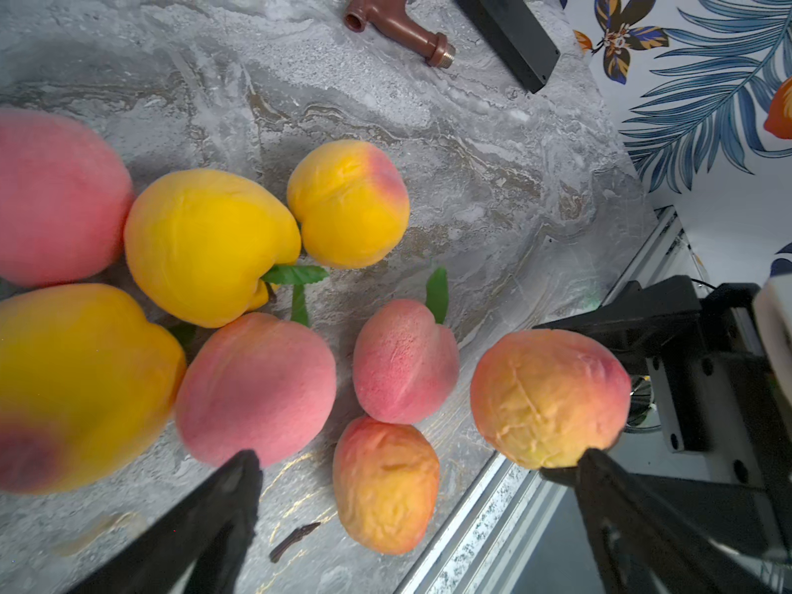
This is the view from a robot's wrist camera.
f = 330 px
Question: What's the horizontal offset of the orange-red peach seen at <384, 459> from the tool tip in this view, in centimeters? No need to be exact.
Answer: Roughly 2 centimeters left for the orange-red peach seen at <384, 459>.

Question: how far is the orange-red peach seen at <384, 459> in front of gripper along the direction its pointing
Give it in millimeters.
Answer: It's 70 millimeters.

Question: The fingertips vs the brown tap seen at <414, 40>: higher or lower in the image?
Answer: In the image, the fingertips appear lower than the brown tap seen at <414, 40>.

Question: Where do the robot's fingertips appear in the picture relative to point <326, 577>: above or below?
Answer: In the picture, the robot's fingertips are above point <326, 577>.

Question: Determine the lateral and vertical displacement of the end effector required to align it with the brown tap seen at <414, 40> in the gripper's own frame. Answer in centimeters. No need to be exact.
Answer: Aligning the claw with the brown tap seen at <414, 40> in gripper coordinates takes 1 centimeter left and 14 centimeters up.

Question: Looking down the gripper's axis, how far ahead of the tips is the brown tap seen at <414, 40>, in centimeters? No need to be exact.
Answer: About 30 centimeters along the axis.

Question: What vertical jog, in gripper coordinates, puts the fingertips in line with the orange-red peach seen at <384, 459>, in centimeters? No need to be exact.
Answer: The up/down offset of the orange-red peach seen at <384, 459> from the tool axis, in gripper coordinates, is 9 centimeters down.

